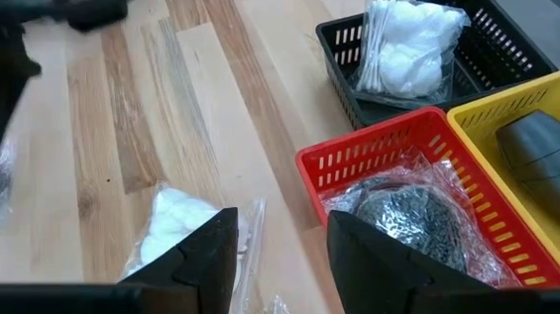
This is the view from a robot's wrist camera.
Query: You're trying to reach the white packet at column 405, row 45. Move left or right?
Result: Right.
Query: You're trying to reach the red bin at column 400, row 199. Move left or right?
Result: Right.
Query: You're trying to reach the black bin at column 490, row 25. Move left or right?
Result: Right.
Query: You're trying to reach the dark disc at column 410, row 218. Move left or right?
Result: Right.
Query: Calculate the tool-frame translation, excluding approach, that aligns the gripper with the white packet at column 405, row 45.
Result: 11.9 cm right and 5.6 cm up.
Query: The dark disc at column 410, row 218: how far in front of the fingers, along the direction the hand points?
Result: 9.9 cm.
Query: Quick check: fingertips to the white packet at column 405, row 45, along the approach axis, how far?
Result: 19.5 cm.
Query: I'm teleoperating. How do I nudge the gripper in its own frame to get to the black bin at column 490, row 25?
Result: 19.8 cm right, 7.2 cm up and 21.1 cm forward.
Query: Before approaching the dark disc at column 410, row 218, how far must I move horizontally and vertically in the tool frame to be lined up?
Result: 9.8 cm right and 5.7 cm down.
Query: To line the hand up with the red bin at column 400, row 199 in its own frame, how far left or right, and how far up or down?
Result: 9.4 cm right and 4.8 cm down.
